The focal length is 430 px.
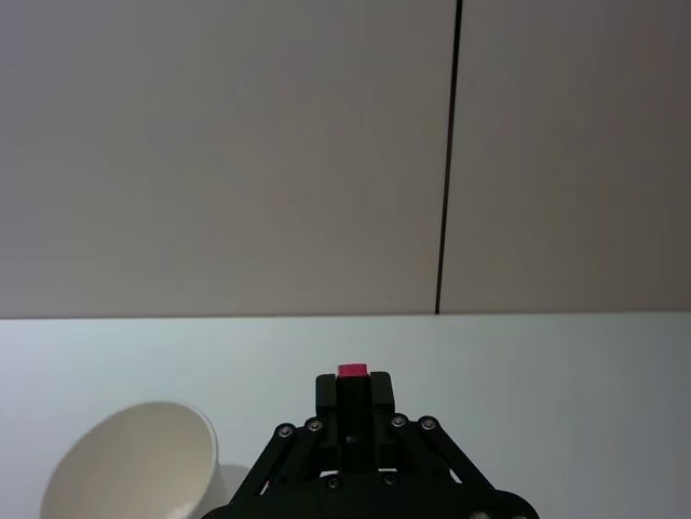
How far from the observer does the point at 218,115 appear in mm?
318

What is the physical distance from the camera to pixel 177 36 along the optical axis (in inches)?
11.13

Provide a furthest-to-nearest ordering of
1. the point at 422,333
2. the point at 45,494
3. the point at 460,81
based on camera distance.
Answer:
the point at 422,333
the point at 460,81
the point at 45,494

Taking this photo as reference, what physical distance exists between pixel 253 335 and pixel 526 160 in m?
0.287

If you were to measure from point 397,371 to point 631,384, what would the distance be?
0.610 feet

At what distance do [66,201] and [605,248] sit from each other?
483 millimetres

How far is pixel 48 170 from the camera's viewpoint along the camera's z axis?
0.361 metres

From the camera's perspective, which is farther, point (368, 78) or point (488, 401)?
point (488, 401)

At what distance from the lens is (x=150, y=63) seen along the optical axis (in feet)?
0.970

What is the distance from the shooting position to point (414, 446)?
0.130 metres

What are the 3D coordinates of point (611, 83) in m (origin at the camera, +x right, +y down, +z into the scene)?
(0.178, -0.117, 0.279)

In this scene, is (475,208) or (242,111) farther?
(475,208)

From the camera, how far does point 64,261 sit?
43.1 cm

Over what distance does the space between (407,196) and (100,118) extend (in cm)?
24.9

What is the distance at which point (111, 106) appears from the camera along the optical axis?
0.319 metres

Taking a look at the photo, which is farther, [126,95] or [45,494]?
[126,95]

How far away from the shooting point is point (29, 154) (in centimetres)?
35.1

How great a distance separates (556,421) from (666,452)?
72 mm

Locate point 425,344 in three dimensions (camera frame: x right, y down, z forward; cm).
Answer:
(7.5, 7.6, 38.4)

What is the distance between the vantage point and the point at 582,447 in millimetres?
307

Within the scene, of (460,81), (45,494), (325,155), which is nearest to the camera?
(45,494)

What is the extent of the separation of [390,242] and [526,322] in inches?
5.75

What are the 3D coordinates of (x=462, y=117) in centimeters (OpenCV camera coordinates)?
(8.6, -10.2, 30.4)
